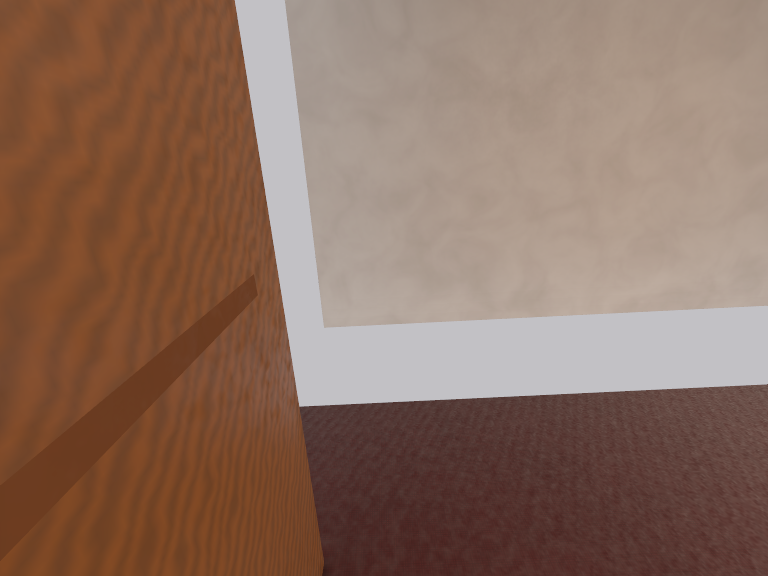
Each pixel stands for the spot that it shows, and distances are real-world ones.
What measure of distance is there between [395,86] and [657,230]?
7.625 ft

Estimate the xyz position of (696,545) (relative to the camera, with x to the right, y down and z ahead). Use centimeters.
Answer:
(108.1, 89.1, 119.2)

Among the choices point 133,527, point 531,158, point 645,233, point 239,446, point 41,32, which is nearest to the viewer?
point 41,32

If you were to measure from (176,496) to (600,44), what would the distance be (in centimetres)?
318.5

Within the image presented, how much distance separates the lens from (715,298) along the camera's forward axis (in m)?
2.94

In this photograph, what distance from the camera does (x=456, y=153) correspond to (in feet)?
8.34

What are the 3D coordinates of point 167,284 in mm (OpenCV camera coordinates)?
(-265, -4, 422)

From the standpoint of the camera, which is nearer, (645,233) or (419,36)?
(419,36)

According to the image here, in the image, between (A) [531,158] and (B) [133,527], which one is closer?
(B) [133,527]

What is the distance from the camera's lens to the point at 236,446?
0.58 meters

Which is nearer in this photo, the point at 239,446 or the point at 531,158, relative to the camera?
the point at 239,446

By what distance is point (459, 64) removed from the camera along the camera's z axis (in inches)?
92.73

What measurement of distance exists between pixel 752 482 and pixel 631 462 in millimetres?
425

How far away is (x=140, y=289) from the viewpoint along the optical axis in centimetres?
37.5

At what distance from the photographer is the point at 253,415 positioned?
661 millimetres

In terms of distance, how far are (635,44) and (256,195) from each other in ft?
9.56

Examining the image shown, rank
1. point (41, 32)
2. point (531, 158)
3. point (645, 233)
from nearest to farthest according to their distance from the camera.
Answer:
point (41, 32) < point (531, 158) < point (645, 233)

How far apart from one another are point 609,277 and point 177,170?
10.605 feet

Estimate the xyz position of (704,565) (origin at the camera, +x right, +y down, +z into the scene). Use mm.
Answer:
(1054, 913, 1134)

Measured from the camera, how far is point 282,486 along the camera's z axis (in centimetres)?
80.7

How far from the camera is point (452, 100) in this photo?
95.56 inches

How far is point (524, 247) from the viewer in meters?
2.78

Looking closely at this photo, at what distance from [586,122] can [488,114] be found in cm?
71.4
